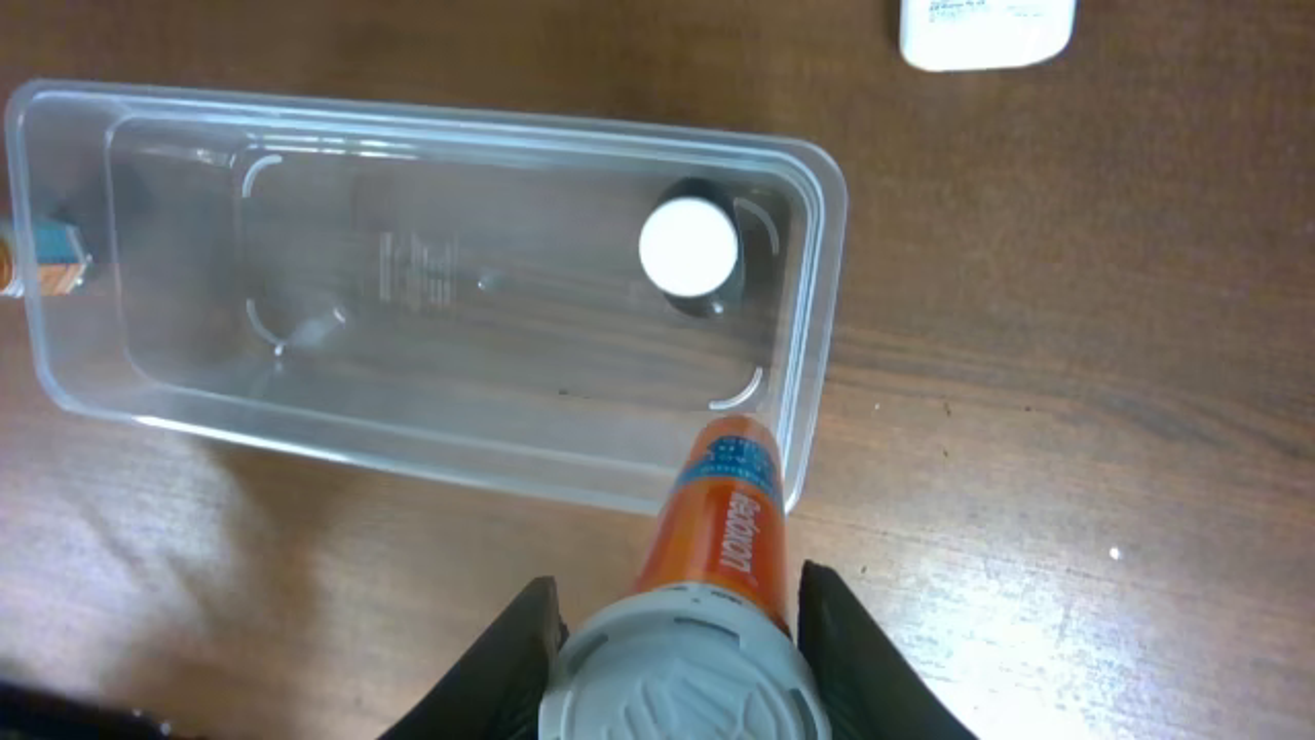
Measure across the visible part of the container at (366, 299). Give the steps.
Physical size ≈ 13.5 cm
Edge pixels: (395, 470), (431, 110)
Size in pixels = √((431 - 395)² + (470 - 110)²) = 362 px
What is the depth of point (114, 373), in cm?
30.1
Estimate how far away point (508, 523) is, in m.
0.37
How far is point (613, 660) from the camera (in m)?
0.08
